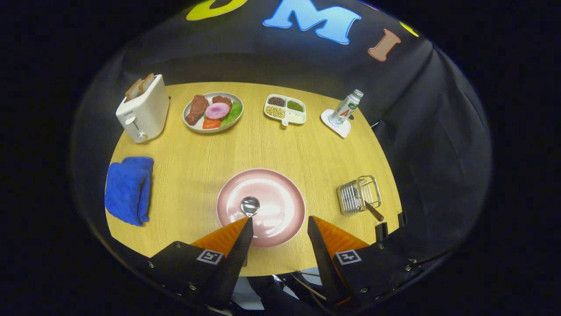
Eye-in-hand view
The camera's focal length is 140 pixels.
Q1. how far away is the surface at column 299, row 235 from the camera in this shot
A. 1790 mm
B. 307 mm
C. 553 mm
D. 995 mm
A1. B

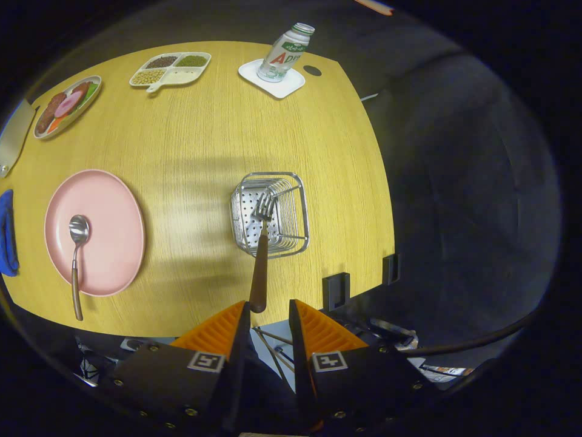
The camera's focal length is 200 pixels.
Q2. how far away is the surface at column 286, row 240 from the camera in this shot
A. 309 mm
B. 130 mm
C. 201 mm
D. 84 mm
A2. A

